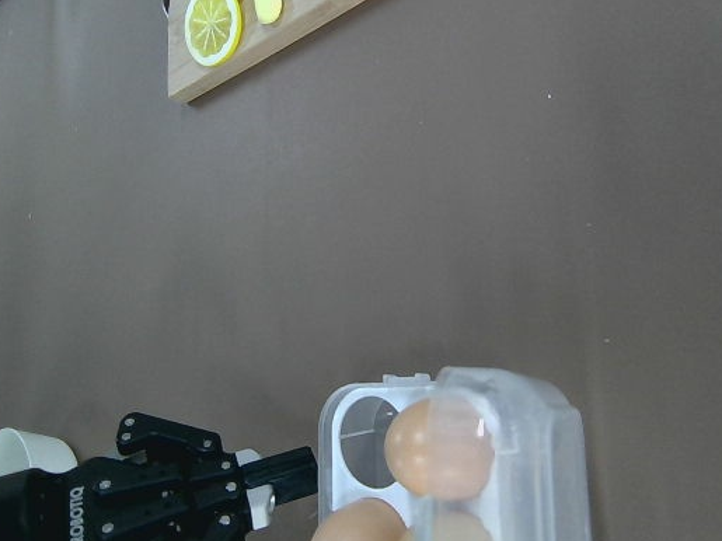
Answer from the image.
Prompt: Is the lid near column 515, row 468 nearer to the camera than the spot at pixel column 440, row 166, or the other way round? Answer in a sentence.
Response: The lid near column 515, row 468 is closer.

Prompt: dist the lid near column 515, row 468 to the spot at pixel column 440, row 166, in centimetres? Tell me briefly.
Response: About 16.3 centimetres apart.

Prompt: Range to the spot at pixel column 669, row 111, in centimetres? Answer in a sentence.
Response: It's about 26.8 centimetres away.

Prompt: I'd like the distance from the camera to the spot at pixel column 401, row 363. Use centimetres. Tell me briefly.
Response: 34.4 centimetres or so.

